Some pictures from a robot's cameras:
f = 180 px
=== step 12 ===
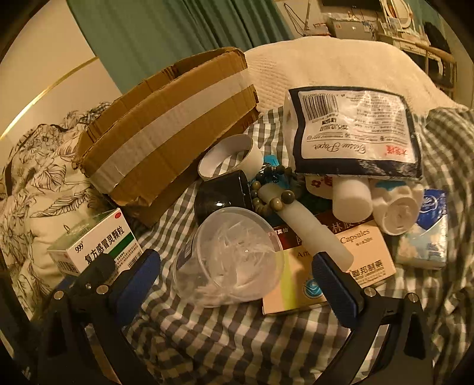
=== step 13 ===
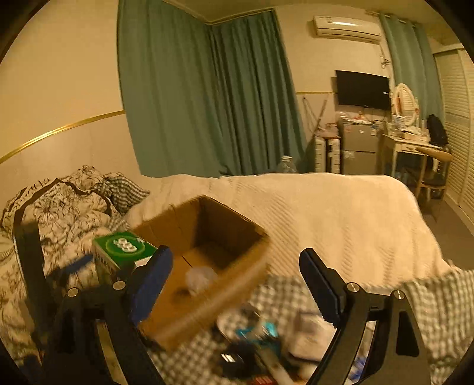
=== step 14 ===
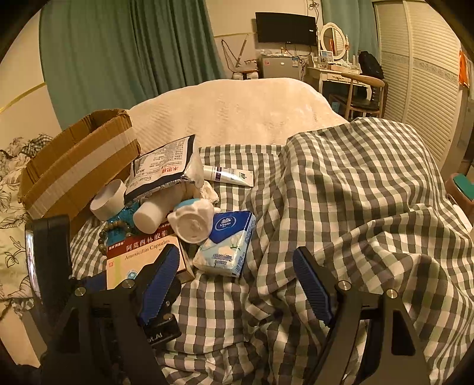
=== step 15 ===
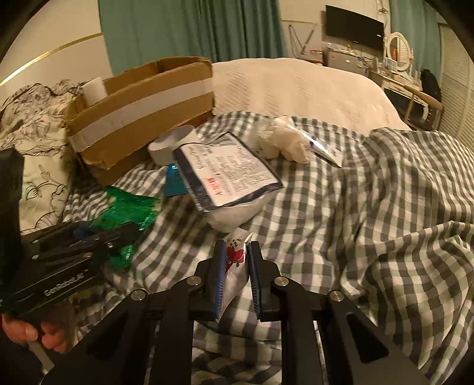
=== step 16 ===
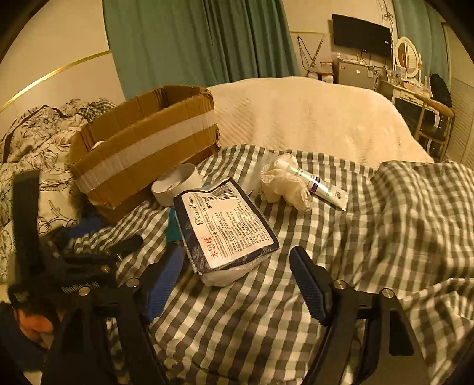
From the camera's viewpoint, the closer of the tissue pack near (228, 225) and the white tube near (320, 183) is the tissue pack.
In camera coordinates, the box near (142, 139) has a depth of 240 mm.
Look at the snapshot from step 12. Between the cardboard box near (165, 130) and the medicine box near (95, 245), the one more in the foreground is the medicine box.
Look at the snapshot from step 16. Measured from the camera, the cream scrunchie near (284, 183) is 216 mm away.
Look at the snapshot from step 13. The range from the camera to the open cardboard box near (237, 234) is 394 mm.
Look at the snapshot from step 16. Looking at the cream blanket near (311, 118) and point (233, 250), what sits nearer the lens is point (233, 250).
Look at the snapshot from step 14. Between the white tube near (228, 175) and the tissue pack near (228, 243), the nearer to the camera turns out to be the tissue pack.
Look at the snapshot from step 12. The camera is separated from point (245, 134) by 229 mm.
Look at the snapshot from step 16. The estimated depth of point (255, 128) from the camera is 374 mm.
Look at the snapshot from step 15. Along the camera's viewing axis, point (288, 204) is 197 mm out.
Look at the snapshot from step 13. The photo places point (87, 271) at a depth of 251 mm.
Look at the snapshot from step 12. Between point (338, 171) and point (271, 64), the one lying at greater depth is point (271, 64).
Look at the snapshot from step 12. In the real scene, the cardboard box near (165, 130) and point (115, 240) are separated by 129 mm, point to point.
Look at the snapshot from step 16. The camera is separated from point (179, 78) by 1394 mm.
